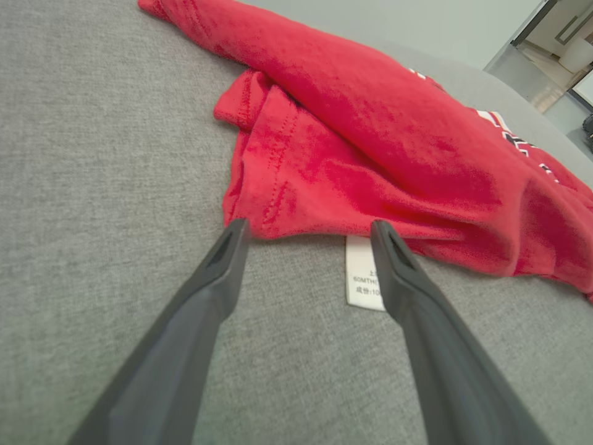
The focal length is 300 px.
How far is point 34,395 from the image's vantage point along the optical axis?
75 millimetres

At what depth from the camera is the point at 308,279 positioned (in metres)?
0.122

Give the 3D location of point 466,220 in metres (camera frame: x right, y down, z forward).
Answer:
(0.075, -0.001, 0.131)

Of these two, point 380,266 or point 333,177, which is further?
point 333,177

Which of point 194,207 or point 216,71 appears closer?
point 194,207

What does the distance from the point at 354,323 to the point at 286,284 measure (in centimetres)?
3.1

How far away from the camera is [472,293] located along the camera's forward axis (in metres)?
0.155

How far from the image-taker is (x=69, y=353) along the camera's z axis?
0.082 m

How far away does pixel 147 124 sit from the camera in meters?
0.134

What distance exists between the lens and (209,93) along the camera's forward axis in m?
0.162

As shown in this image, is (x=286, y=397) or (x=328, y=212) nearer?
(x=286, y=397)

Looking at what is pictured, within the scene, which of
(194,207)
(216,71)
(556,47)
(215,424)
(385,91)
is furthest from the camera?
(556,47)

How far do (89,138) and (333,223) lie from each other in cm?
10.4

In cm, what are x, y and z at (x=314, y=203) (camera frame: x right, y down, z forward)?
(0.8, -0.8, 12.7)

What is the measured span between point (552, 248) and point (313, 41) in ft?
0.572

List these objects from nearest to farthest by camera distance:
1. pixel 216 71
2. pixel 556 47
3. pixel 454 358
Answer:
pixel 454 358 → pixel 216 71 → pixel 556 47

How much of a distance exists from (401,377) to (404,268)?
0.059m

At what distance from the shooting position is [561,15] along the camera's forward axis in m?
2.953

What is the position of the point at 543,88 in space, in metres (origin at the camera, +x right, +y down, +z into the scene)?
(2.255, -1.227, 2.609)

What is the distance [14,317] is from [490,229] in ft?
0.565

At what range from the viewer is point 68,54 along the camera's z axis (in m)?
0.141

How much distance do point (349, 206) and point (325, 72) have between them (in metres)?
0.069

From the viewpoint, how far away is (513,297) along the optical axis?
16.7 cm
